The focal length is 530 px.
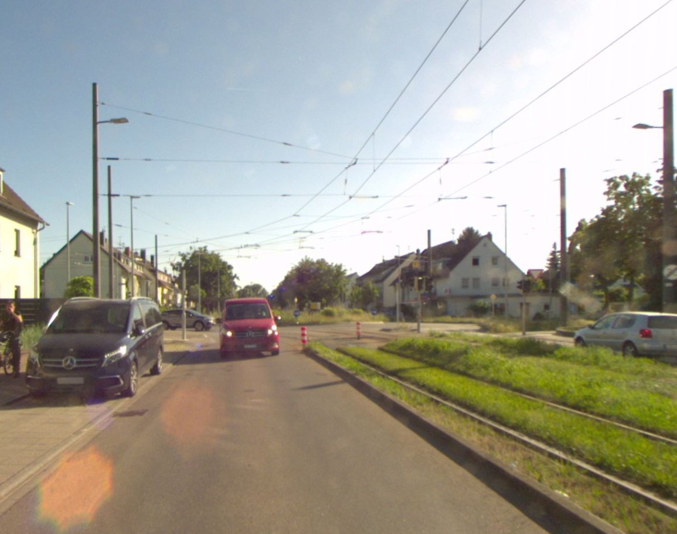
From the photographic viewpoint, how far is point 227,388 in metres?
10.9

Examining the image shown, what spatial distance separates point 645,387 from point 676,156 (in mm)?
15974

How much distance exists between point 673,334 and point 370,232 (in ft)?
57.8

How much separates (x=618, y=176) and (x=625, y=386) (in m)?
46.6

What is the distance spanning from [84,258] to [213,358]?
5656 centimetres

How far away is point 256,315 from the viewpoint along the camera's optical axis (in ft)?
60.2

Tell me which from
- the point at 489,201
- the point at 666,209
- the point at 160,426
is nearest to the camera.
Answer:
the point at 160,426

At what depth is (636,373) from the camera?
43.8 feet

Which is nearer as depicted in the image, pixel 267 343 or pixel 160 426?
pixel 160 426

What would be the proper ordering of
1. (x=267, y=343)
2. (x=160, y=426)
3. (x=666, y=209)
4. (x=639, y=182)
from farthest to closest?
(x=639, y=182) → (x=666, y=209) → (x=267, y=343) → (x=160, y=426)

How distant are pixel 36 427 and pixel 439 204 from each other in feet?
56.8

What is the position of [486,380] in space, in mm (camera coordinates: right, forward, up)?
(2801, 11238, -2330)

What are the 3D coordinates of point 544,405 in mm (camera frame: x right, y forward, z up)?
(3119, 8966, -2232)

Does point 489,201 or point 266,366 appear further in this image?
point 489,201

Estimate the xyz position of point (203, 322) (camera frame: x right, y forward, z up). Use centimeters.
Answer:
(-972, 3582, -388)

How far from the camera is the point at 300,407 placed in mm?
8742

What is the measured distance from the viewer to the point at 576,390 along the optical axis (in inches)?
392

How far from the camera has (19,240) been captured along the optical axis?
25762 millimetres

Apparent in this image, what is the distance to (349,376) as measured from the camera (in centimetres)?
1191

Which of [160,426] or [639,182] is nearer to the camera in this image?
[160,426]

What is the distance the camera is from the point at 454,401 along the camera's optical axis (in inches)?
352

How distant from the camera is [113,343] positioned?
910 cm

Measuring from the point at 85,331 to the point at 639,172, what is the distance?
178ft
